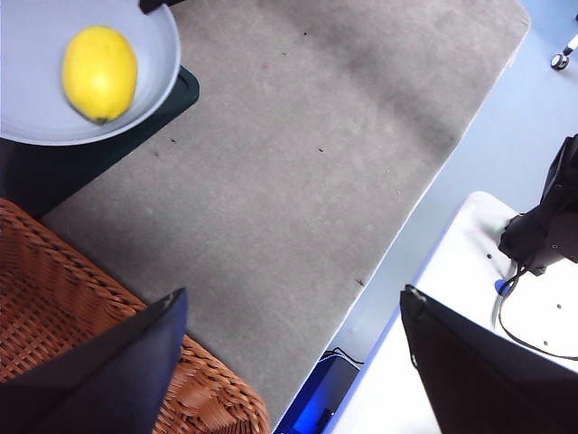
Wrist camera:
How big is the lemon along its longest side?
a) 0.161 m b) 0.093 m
b)
